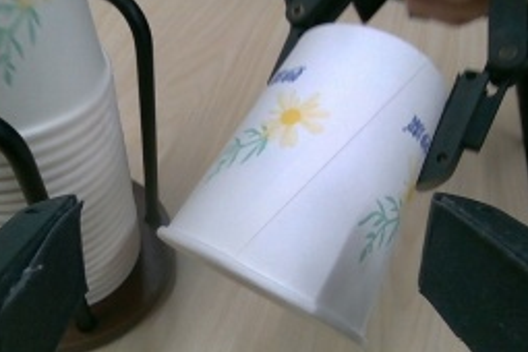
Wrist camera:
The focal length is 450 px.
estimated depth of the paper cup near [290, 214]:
11.0 centimeters
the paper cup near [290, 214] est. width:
5.1 centimeters
